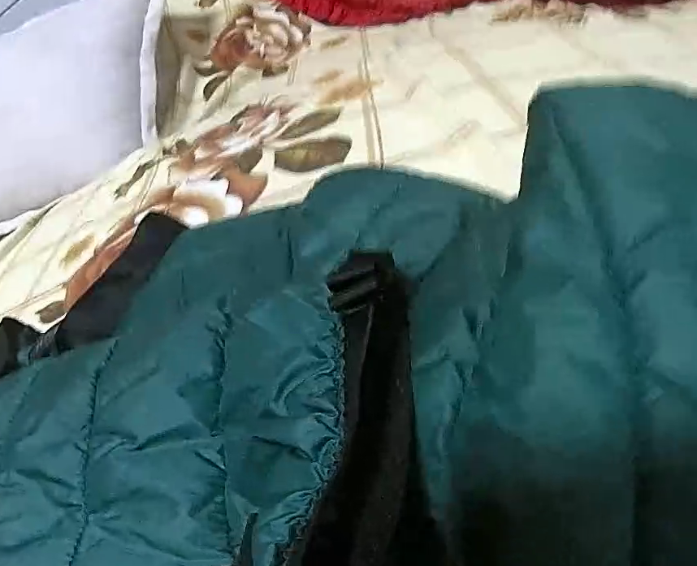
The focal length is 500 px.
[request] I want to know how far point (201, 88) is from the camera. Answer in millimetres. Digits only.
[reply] 731
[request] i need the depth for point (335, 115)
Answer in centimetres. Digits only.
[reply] 40.1
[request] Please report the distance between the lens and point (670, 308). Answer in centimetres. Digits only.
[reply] 9.0
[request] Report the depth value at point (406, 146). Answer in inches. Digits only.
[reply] 12.5
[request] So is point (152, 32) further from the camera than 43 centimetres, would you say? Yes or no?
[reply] yes
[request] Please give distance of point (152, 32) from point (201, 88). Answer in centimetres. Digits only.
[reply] 12.7
